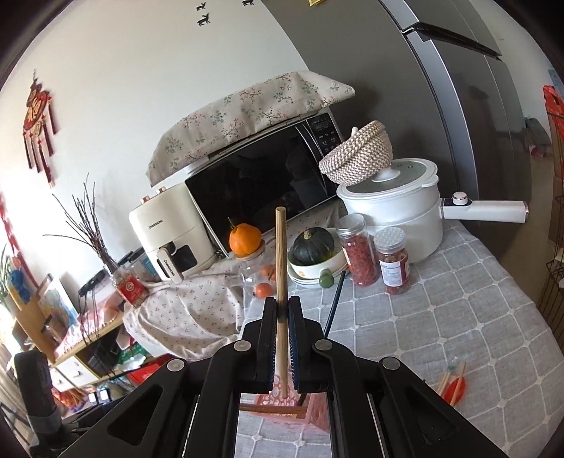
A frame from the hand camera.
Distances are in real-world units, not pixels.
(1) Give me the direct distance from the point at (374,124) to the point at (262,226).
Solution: That's roughly 15.4 inches.
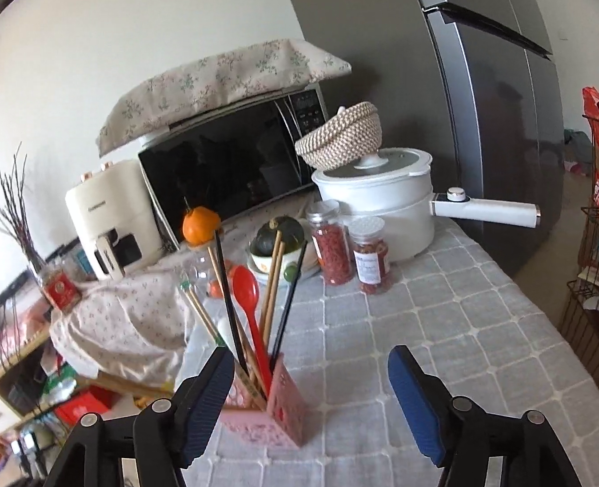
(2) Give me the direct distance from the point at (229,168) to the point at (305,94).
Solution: That's roughly 10.1 inches.
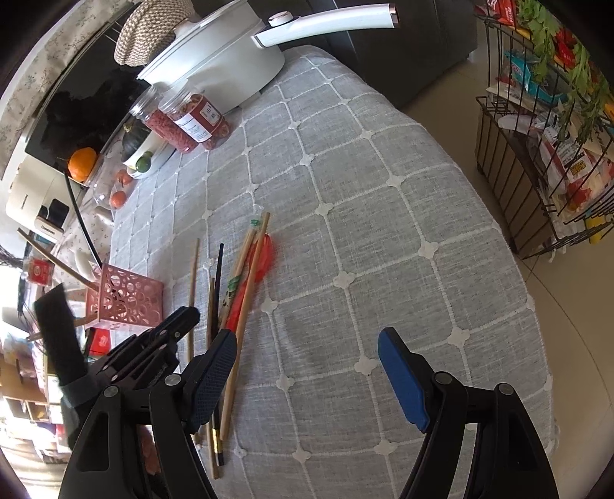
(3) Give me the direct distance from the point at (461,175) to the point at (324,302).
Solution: That's roughly 6.6 inches.
